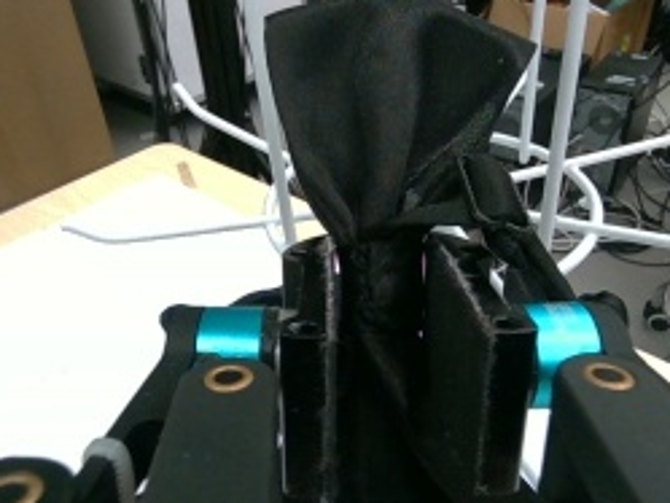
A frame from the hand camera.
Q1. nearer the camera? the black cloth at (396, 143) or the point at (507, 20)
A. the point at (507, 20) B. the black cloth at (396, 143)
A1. B

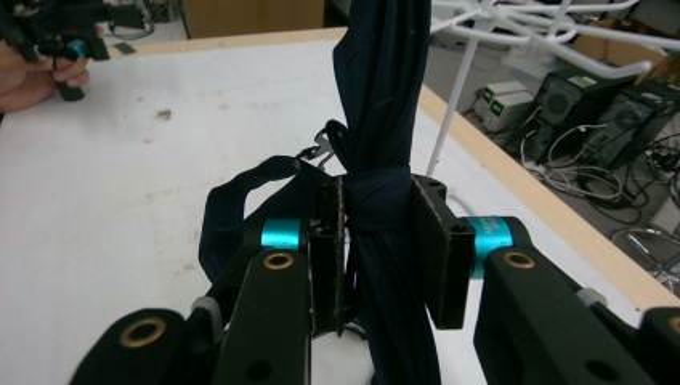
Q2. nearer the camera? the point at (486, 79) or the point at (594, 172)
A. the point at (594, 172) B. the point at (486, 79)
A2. A

